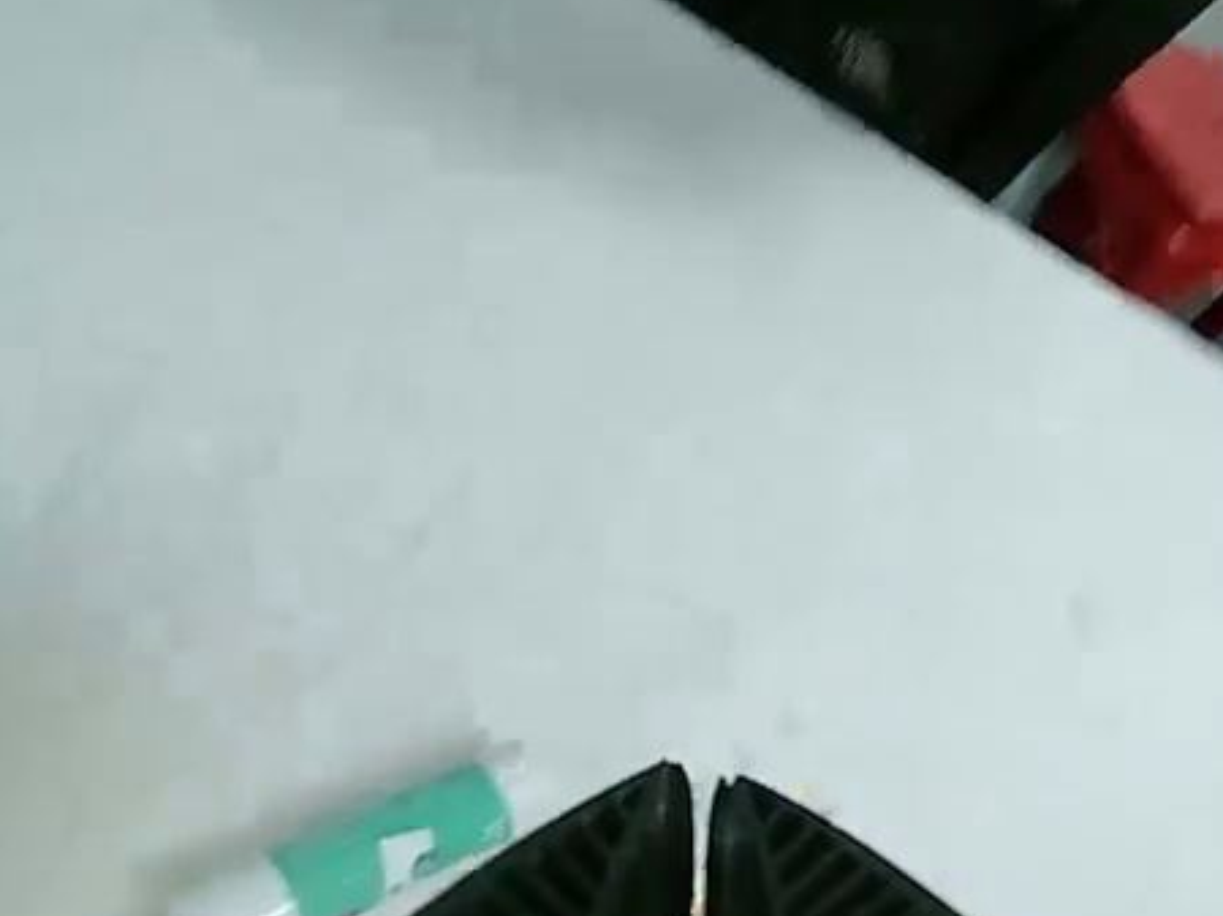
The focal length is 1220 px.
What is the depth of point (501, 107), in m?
0.38
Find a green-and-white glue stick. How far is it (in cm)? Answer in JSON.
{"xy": [259, 909], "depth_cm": 24.5}
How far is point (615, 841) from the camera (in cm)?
11.8
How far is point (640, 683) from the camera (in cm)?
31.5
